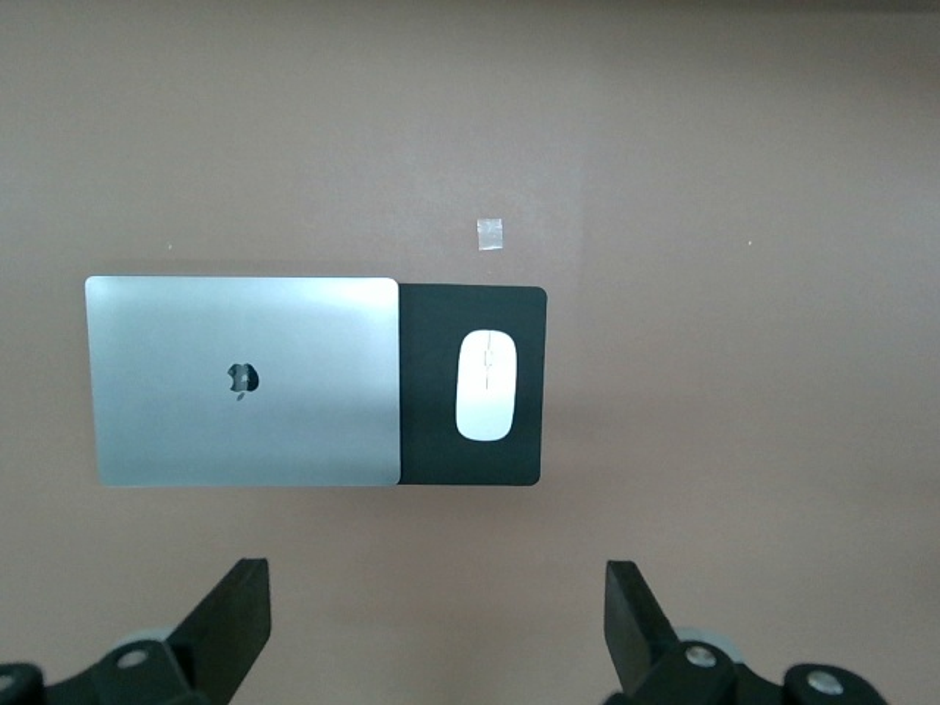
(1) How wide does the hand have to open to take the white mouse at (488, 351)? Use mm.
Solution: 59mm
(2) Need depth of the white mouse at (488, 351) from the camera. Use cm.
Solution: 57.8cm
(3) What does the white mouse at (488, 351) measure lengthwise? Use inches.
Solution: 4.5in
